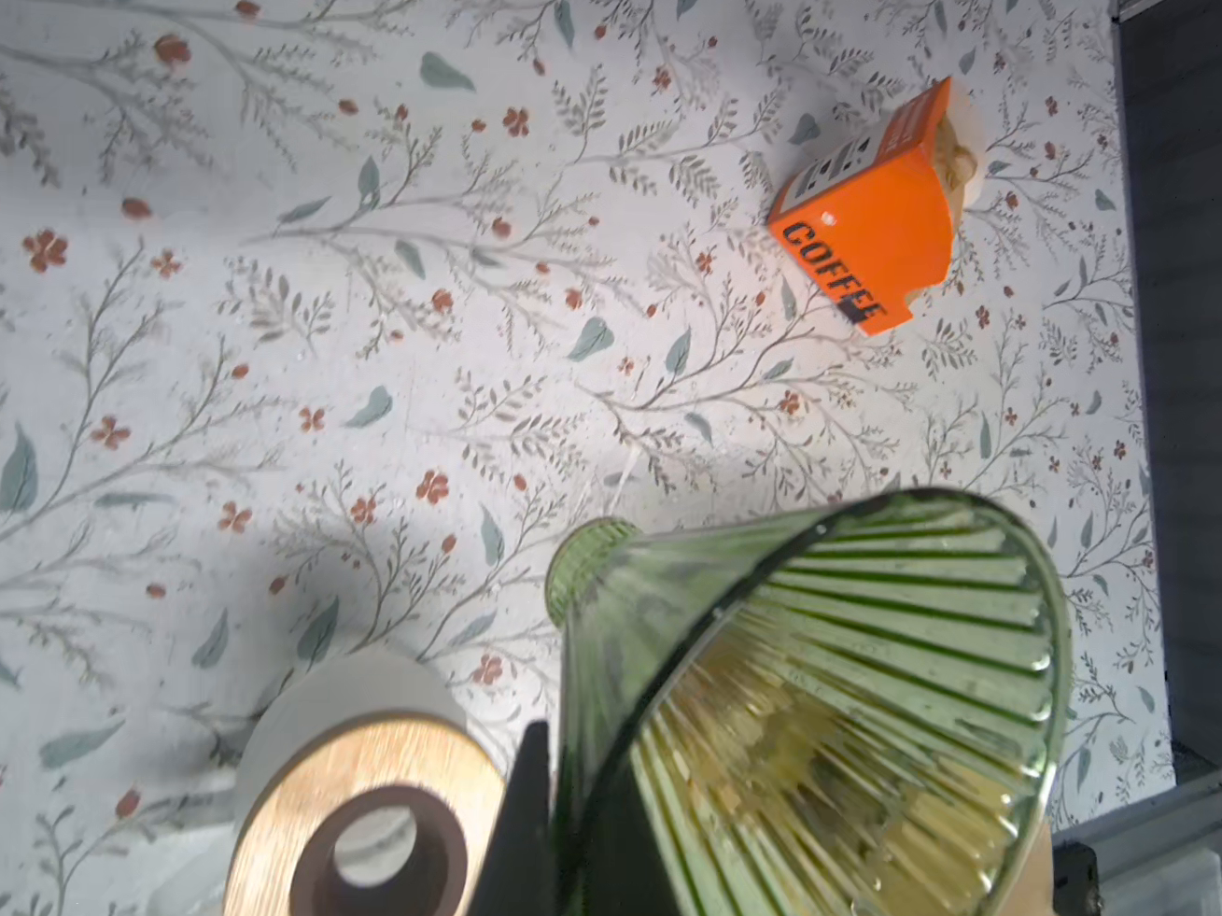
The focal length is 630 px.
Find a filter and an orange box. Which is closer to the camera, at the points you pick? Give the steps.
Filter: at (812, 734), depth ≈ 13.1 cm
Orange box: at (862, 217), depth ≈ 37.4 cm
Comparison: 13.1 < 37.4
Answer: filter
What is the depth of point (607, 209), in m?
0.384
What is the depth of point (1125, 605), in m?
0.548
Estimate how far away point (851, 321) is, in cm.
45.2
